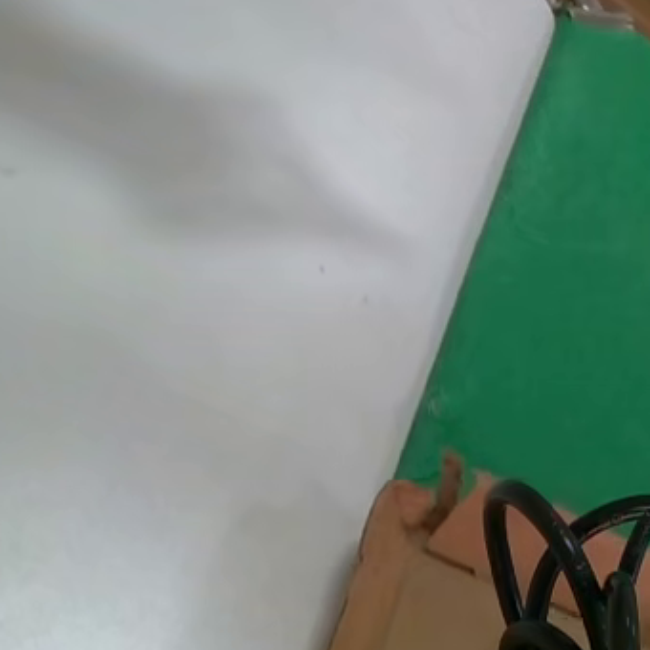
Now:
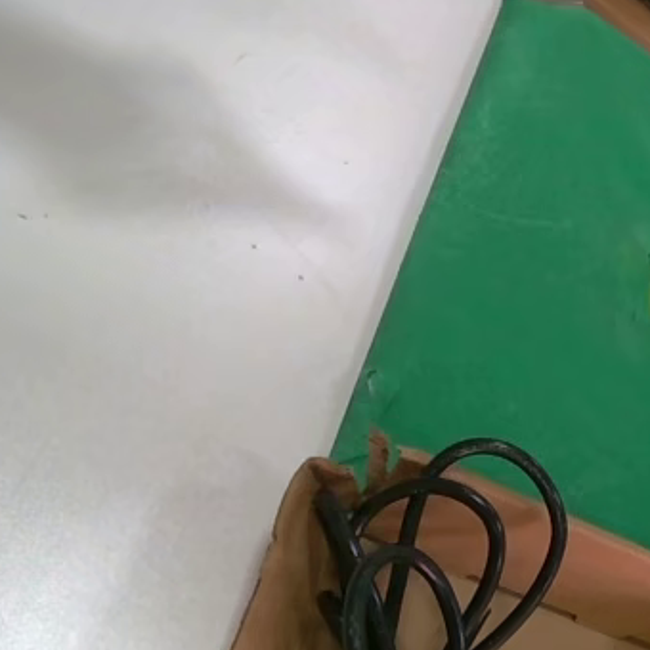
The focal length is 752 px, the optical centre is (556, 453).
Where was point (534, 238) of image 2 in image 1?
[588, 260]
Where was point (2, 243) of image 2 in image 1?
[90, 269]
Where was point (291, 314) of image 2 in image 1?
[357, 336]
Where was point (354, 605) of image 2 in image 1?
moved
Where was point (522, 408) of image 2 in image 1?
[579, 430]
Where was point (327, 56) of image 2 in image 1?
[389, 83]
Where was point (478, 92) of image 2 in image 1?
[533, 117]
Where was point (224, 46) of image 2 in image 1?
[293, 75]
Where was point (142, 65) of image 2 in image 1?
[217, 95]
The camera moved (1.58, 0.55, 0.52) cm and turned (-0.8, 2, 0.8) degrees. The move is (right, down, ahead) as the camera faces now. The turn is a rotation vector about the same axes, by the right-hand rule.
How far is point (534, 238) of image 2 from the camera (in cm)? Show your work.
In image 1: (588, 260)
Lens distortion: small
Without the rotation = (588, 260) rotated by (0.8, -2, -0.8) degrees = (559, 249)
Shift in x = 559 − 534 = 25 px
Pixels from centre = 559 − 556 = 3 px
Depth = (focal length × move right − pixels from centre × move ahead) ÷ shift = (752 × 1.58 − 3 × 0.52) ÷ 25 = (1188.16 − 1.56) ÷ 25 = 1186.6 ÷ 25 = 47.5 cm
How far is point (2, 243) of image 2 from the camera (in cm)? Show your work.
In image 1: (90, 269)
Lens distortion: too large to triangulate
Depth by eye ≈ 30.9 cm
